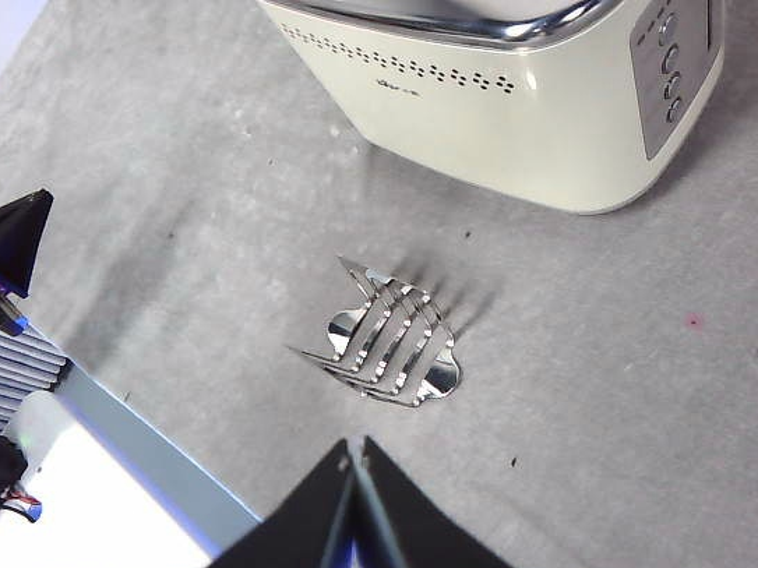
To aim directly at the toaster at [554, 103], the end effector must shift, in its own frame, up.
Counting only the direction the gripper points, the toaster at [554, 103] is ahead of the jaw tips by 0.22 m.
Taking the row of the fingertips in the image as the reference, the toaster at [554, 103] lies above it.
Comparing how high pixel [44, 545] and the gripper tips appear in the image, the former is lower.
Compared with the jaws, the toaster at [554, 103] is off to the right.
